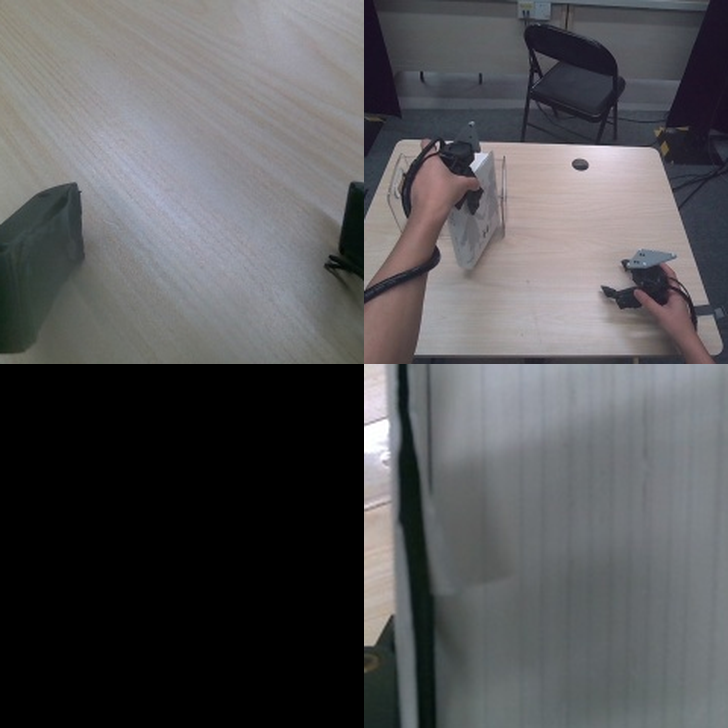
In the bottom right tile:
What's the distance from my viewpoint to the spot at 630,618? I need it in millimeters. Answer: 62 millimetres
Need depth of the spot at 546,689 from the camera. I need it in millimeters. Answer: 61 millimetres
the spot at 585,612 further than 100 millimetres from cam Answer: no
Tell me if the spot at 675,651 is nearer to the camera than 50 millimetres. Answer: no
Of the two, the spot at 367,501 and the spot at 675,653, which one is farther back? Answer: the spot at 367,501
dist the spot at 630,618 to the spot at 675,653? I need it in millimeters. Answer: 8 millimetres
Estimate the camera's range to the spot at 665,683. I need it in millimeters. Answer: 63 millimetres
